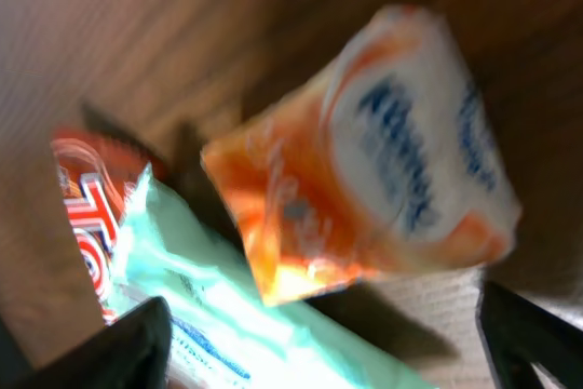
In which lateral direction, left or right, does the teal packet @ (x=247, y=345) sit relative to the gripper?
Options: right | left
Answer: left
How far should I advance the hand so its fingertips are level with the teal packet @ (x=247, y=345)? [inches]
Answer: 0.3 in
